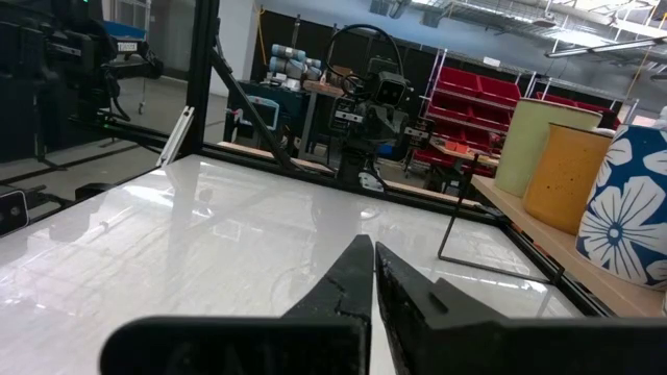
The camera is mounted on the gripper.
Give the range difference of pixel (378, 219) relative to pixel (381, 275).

Approximately 55.7 cm.

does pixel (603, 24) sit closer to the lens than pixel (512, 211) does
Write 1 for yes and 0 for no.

0

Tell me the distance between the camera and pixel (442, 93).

Approximately 423.7 cm.

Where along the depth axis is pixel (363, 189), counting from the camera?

Approximately 75.4 cm.

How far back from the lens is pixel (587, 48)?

Approximately 411.5 cm.

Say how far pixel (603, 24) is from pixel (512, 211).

Approximately 511.7 cm.

